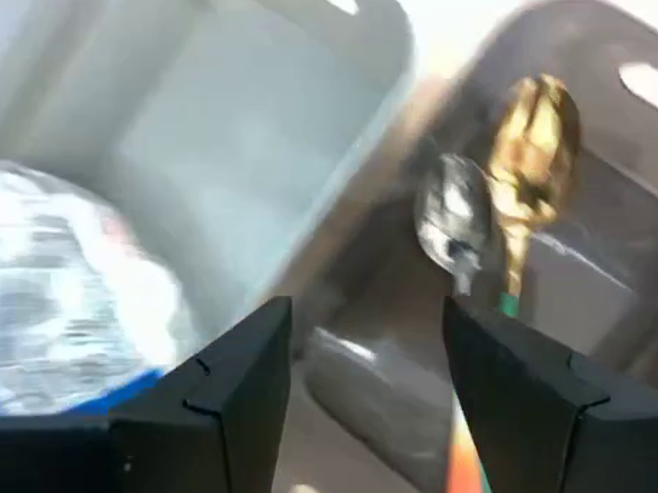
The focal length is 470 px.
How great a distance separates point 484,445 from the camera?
87mm

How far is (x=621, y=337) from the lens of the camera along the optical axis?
20.8 centimetres

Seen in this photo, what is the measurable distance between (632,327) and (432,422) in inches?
3.96

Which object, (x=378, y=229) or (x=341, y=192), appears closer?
(x=341, y=192)

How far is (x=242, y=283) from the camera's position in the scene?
0.795ft

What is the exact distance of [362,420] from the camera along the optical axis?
0.230 meters

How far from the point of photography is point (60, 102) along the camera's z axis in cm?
21.1

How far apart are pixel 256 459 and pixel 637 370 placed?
200mm

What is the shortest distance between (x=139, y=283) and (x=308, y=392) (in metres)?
0.100

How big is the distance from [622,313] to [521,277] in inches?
1.83

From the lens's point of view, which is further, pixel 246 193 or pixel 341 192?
pixel 246 193

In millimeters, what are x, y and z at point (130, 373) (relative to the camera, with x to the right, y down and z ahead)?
(-72, 46, 169)

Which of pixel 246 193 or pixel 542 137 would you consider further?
pixel 246 193

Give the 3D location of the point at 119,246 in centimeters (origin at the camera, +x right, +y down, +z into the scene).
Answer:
(-8.7, 0.0, 19.4)

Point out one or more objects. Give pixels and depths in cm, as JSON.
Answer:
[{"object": "silver spoon", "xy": [454, 223], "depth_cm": 20.3}, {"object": "gold spoon", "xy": [532, 142], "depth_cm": 19.0}]

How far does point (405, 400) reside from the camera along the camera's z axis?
22.6 centimetres

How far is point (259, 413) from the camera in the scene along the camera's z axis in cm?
7.5

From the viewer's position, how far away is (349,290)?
232 millimetres
